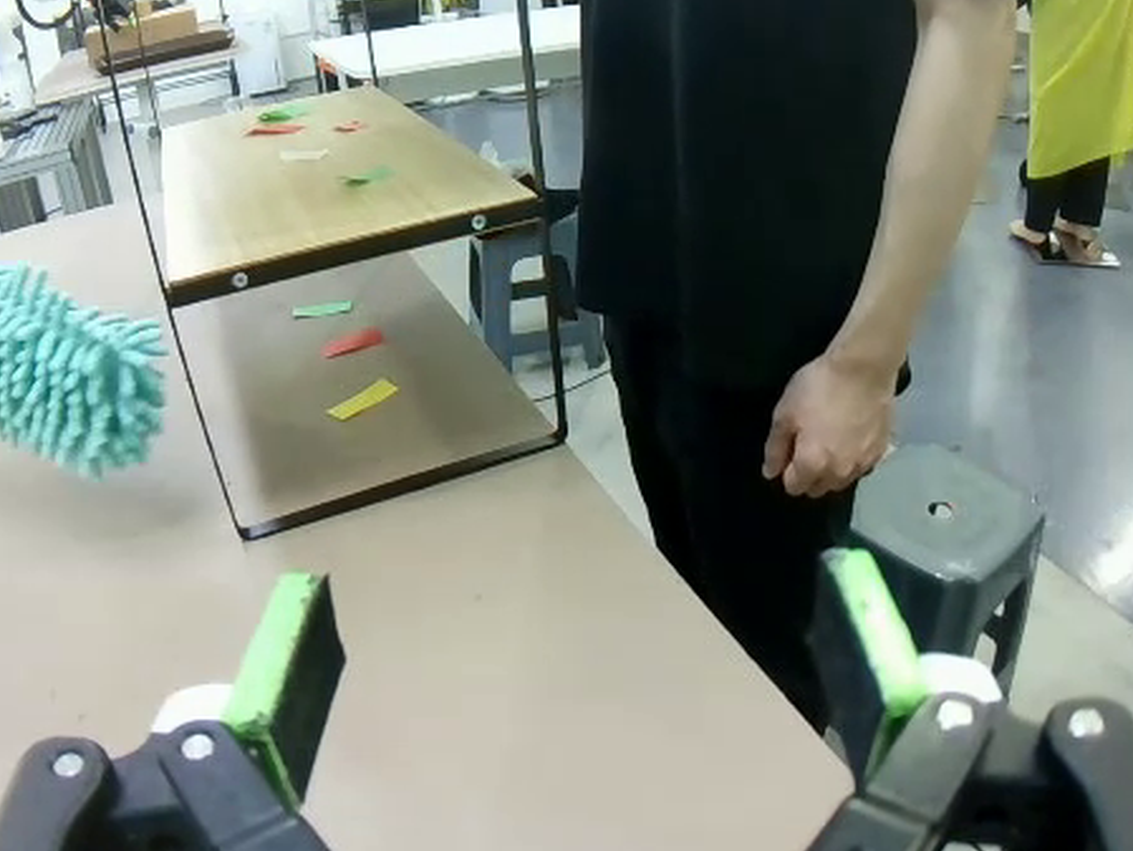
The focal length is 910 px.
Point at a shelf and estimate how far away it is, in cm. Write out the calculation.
Location: (329, 188)
Endpoints: (163, 219), (462, 146)
Apparent span = √((462 - 163)² + (219 - 146)²) = 308 px
Physical span ≈ 20.2 cm
Distance = focal length × physical span / apparent span = 910 × 20.2 / 308 = 59.7 cm
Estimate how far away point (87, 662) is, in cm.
41.2
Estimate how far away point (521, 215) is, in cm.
50.4
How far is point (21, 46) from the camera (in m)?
2.743
